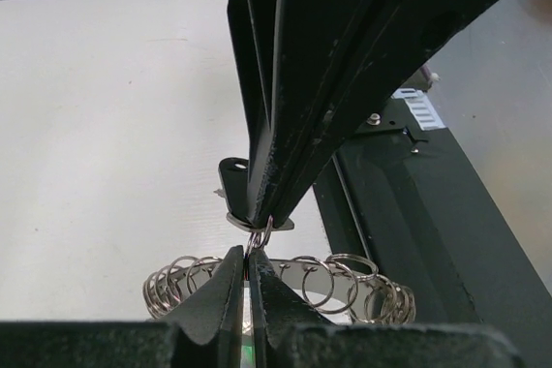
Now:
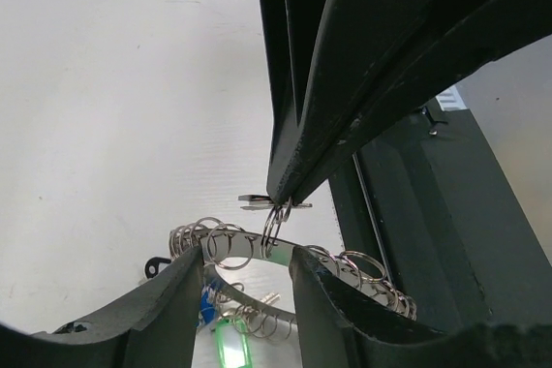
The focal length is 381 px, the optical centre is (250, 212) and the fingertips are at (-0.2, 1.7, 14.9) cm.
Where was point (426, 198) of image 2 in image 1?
[412, 213]
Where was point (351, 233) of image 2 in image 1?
[340, 250]
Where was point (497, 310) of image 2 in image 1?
[487, 319]
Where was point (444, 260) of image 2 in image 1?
[433, 272]
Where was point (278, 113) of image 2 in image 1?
[253, 127]
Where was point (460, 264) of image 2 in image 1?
[449, 276]
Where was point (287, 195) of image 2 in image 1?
[266, 214]
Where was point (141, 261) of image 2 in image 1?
[136, 287]
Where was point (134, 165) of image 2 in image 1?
[127, 194]
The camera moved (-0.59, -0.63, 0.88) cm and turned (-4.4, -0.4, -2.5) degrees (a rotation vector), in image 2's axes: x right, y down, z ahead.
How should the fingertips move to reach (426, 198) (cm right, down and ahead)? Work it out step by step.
In image 1: (412, 213)
Lens distortion: small, but the shift is too small to rely on once the turn is undone
Depth ≈ 34.3 cm
Right of the camera ≈ 16.0 cm
Down from the camera ≈ -1.3 cm
Offset = (right, down, depth) - fingertips = (16.0, -1.3, 34.3) - (-0.2, 1.7, 14.9) = (16.2, -3.0, 19.4) cm
Is that point where the fingertips would close? no
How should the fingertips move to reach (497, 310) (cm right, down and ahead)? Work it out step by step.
In image 1: (487, 319)
Lens distortion: small
Without the rotation = (487, 319) rotated by (4.4, 0.4, 2.5) degrees = (482, 298)
Shift in x = 482 - 497 = -15 px
Pixels from centre = 482 - 250 = 232 px
Depth = (focal length · move right - pixels from centre · move ahead) / shift = (381 · (-0.59) - 232 · 0.88) / (-15) = (-224.79 - 204.16) / (-15) = -428.95 / (-15) = 28.6 cm
Right of the camera ≈ 18.8 cm
Down from the camera ≈ 7.5 cm
Offset = (right, down, depth) - fingertips = (18.8, 7.5, 28.6) - (-0.2, 1.7, 14.9) = (19.0, 5.8, 13.7) cm
Is that point where the fingertips would close? no
